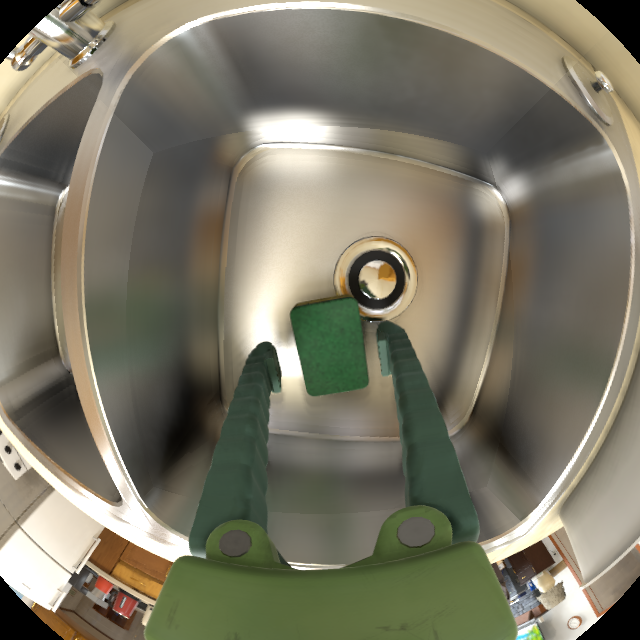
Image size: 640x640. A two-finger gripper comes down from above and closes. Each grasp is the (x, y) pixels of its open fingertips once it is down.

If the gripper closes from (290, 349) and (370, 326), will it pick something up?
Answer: Yes

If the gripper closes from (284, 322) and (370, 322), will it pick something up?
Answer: Yes

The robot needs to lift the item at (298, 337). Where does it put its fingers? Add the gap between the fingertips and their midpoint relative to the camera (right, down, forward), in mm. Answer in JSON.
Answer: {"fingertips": [[290, 349], [371, 335]], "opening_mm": 87, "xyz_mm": [11, 24, 257]}

